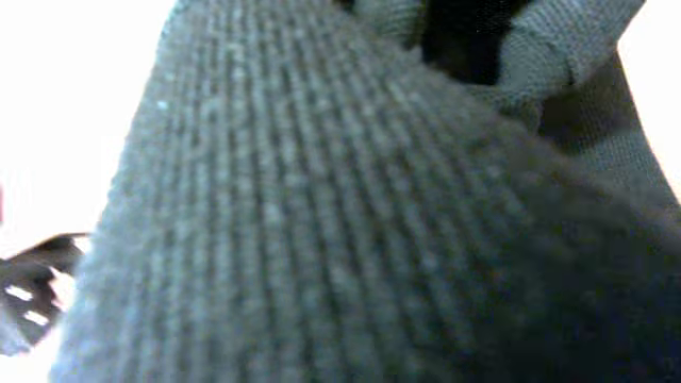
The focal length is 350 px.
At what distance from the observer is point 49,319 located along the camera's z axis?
0.840ft

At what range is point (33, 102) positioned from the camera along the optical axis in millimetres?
522

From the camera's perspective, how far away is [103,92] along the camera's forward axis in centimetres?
50.8

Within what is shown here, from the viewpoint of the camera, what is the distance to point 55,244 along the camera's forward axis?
1.067ft

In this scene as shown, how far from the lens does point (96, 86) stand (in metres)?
0.498
